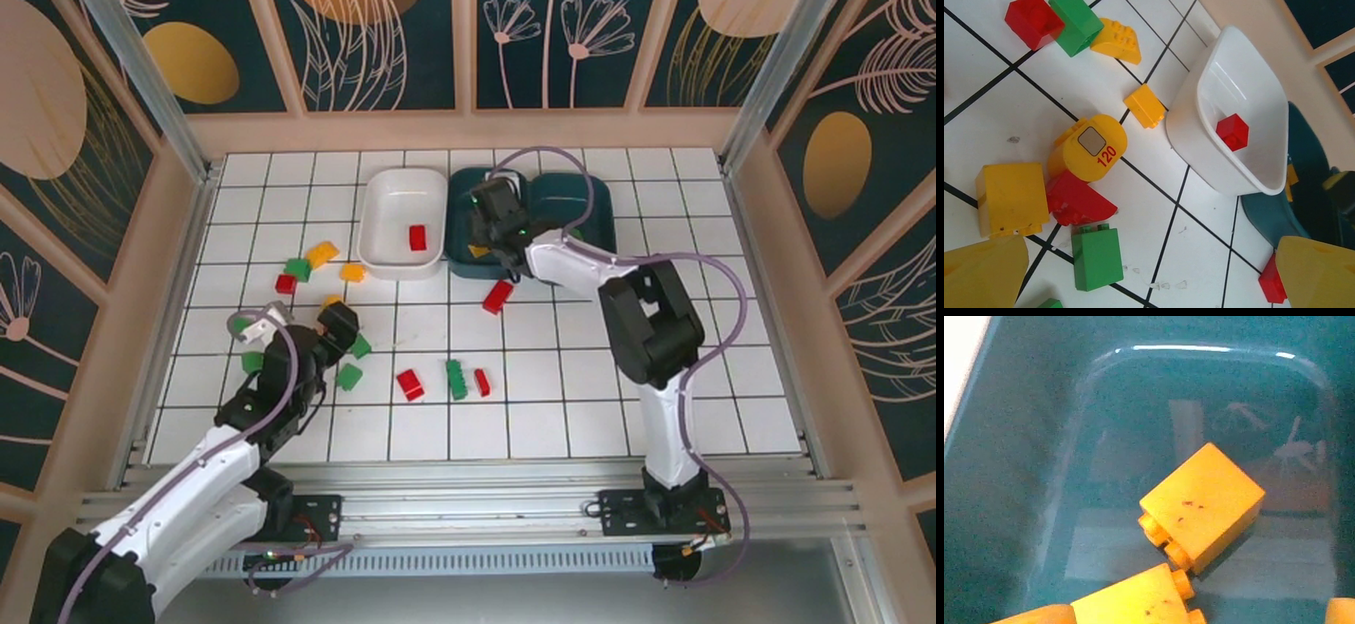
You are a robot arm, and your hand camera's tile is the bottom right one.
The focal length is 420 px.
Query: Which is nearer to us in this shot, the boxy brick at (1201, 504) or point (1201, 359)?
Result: boxy brick at (1201, 504)
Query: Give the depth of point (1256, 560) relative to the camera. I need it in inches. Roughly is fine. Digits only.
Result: 7
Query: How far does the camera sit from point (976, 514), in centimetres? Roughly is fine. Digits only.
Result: 16
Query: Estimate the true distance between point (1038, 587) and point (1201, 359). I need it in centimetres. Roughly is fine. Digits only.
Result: 14
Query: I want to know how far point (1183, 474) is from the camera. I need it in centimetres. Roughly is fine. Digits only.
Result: 17
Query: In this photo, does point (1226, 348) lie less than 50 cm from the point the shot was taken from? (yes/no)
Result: yes
